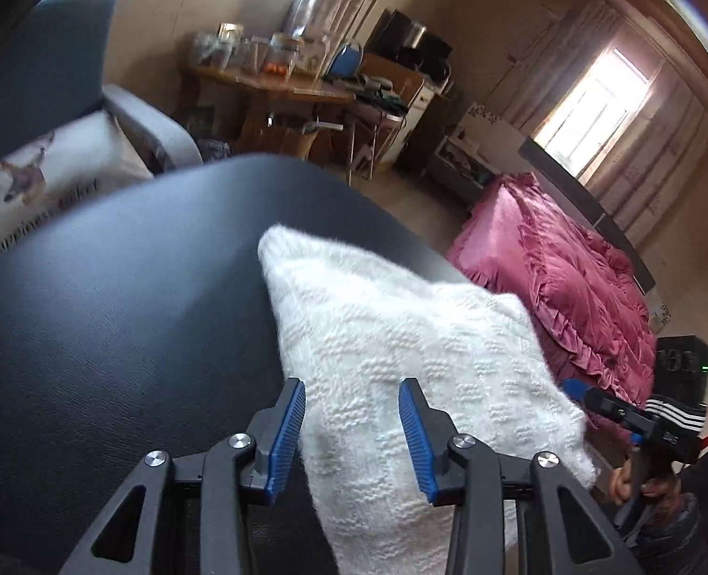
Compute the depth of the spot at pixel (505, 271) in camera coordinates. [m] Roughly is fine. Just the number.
0.71
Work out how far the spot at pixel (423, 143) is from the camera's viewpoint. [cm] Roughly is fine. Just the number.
218
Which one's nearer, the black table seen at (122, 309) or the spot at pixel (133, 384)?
spot at pixel (133, 384)
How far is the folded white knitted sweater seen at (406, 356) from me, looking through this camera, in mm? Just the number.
169
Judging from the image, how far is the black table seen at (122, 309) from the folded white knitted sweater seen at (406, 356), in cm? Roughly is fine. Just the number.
21
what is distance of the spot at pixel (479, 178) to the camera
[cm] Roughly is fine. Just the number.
208
